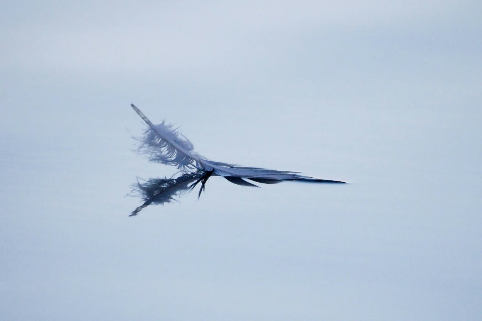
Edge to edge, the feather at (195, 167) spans 0.021 m.
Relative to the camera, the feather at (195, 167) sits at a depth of 0.439 m.
